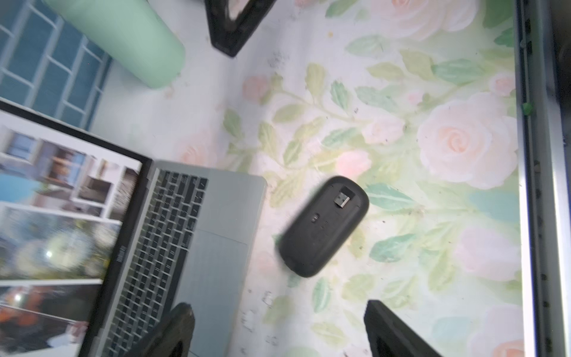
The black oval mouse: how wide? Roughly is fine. approximately 5cm
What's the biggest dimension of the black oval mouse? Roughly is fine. approximately 11cm
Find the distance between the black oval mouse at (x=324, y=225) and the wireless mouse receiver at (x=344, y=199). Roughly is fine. approximately 3cm
